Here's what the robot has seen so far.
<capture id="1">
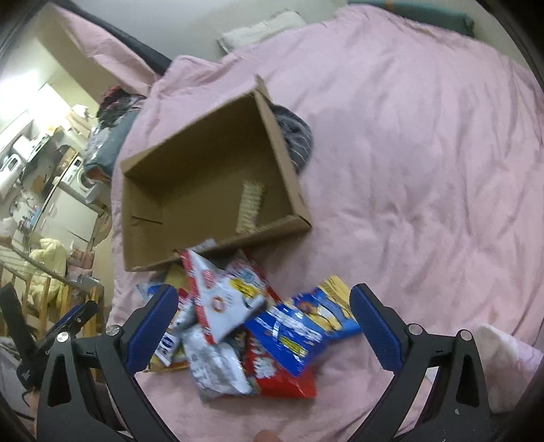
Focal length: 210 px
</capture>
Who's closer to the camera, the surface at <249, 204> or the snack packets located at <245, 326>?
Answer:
That's the snack packets located at <245, 326>.
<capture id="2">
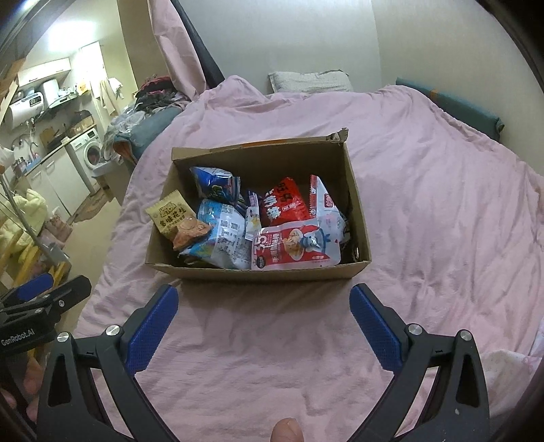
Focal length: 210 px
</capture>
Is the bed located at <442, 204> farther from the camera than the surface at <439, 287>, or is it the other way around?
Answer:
That would be the bed located at <442, 204>.
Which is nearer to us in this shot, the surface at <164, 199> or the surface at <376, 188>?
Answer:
That's the surface at <164, 199>.
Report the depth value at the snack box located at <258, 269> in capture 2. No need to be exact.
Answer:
About 251 millimetres.
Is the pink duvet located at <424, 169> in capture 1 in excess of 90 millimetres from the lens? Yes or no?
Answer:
Yes.
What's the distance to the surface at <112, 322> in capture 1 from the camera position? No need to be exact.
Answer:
Maybe 339 millimetres.
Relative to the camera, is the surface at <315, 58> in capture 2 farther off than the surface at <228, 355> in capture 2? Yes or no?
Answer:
Yes.
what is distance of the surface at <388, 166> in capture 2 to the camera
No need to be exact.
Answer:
It's about 438 millimetres away.
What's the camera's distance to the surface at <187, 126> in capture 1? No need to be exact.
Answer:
I'd say 264 millimetres.
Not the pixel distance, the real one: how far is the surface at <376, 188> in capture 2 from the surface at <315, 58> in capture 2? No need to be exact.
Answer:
Looks like 1495 millimetres.
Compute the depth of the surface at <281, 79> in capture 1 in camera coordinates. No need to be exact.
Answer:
516 millimetres or so.
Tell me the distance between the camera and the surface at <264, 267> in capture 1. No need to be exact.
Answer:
It's about 273 millimetres away.
